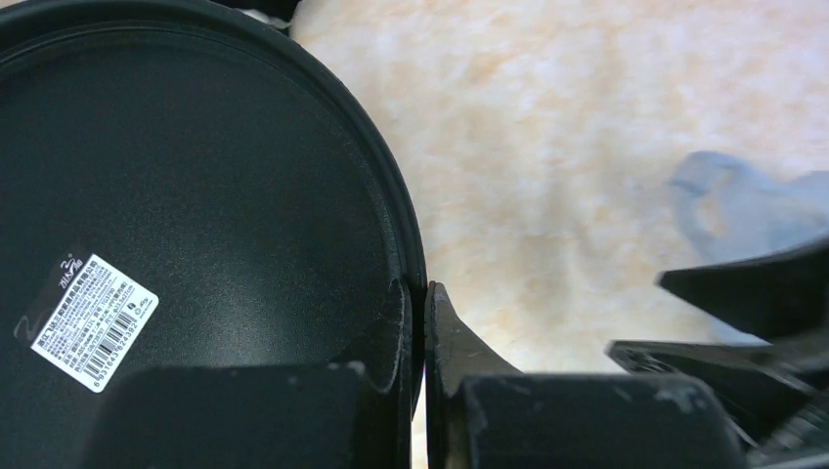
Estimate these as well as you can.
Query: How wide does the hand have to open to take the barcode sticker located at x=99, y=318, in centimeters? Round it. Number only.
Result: 3
